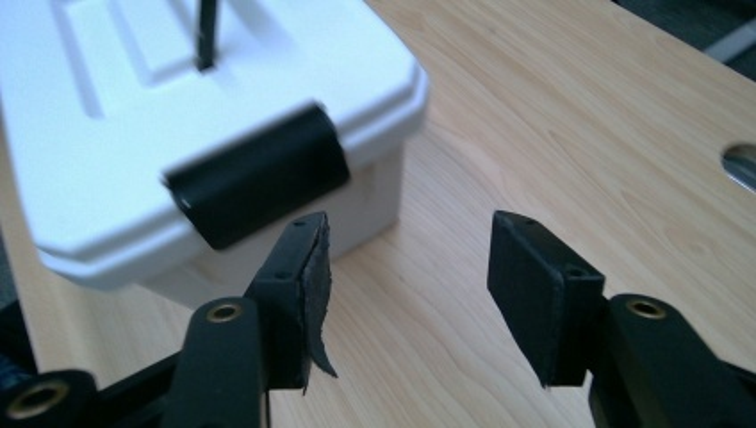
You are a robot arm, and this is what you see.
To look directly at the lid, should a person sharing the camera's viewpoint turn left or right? Left
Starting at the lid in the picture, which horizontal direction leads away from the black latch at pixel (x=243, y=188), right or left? Left
